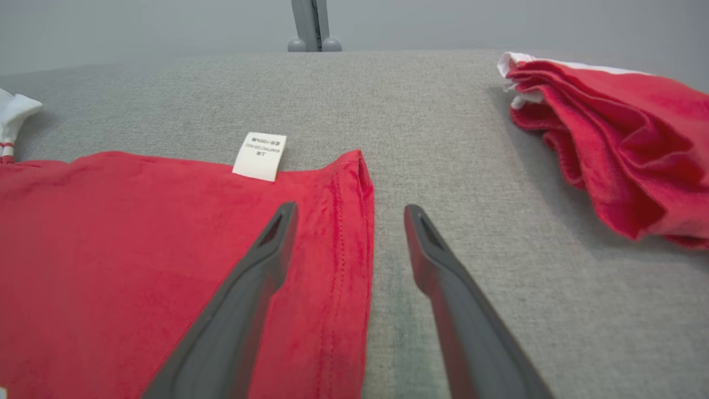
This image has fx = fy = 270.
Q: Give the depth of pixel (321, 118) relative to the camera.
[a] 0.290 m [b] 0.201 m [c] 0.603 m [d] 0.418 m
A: [b] 0.201 m
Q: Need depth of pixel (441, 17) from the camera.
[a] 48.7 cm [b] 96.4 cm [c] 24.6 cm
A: [a] 48.7 cm
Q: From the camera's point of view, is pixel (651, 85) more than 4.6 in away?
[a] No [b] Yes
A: [b] Yes
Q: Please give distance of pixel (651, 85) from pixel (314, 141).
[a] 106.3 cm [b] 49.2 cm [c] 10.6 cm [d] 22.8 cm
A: [d] 22.8 cm
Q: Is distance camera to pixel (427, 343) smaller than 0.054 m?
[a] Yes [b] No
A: [b] No
